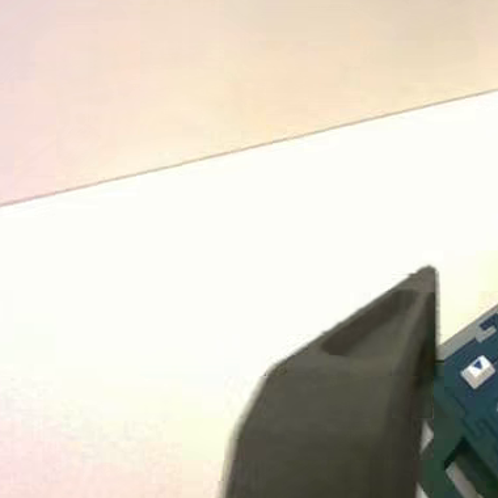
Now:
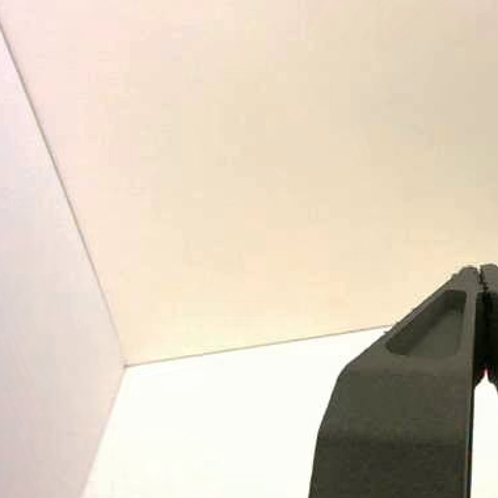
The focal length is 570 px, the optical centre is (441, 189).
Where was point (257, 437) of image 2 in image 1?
[91, 309]
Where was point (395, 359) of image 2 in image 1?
on the gripper
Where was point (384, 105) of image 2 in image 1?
out of view
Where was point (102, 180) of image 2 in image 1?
out of view
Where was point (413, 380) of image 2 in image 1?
on the gripper
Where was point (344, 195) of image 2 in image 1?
out of view
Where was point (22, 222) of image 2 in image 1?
out of view
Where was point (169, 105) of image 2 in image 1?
out of view
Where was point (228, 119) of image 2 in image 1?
out of view
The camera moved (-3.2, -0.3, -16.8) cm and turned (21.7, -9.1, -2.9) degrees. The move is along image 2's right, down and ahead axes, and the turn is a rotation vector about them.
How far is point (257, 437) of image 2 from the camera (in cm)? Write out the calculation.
Same point in image 1: (91, 309)
Lens distortion: small
Without the rotation = (91, 309) rotated by (-21.7, 9.1, 2.9) degrees = (152, 525)
Disparity in x = 152 - 257 = -105 px
Pixels from centre = 152 - 441 = -289 px
Depth = (focal length * move right - pixels from centre * move ahead) / disparity = (570 * (-3.2) - (-289) * (-16.8)) / (-105) = (-1824 - 4855.2) / (-105) = -6679.2 / (-105) = 63.6 cm
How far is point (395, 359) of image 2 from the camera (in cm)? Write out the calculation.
Same point in image 1: it moves with the camera, so can't triangulate
Depth: about 8.7 cm
